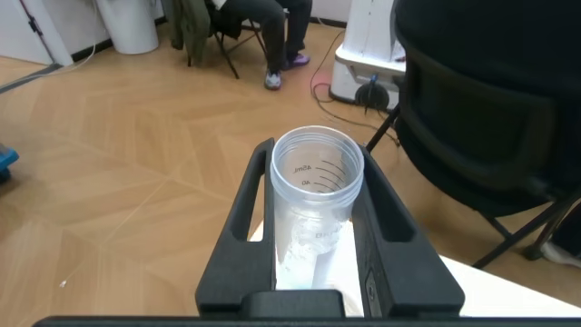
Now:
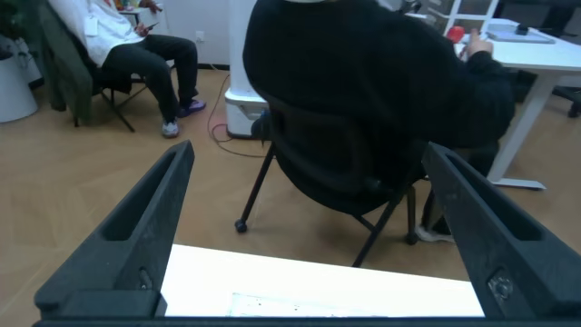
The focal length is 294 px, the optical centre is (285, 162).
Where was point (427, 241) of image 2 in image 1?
[552, 261]
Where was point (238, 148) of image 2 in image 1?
[338, 111]
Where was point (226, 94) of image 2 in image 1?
[337, 52]
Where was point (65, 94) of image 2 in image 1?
[185, 34]
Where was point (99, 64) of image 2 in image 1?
[218, 6]
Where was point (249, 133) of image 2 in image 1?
[352, 97]
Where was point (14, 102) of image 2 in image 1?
[142, 36]
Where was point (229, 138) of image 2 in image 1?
[330, 99]
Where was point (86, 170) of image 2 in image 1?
[195, 109]
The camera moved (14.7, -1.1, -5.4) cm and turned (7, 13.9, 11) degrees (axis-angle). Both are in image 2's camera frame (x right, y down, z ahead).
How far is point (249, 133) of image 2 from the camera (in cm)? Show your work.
Same point in image 1: (352, 97)
Lens distortion: small
With the camera's turn undone = (352, 97) rotated by (-7, -13.9, -11) degrees = (270, 130)
Shift in x = 270 - 249 = 21 px
Pixels from centre = 270 - 285 = -15 px
Depth = (focal length * move right - pixels from centre * move ahead) / shift = (294 * 14.7 - (-15) * (-5.4)) / 21 = (4321.8 - 81) / 21 = 4240.8 / 21 = 201.9 cm
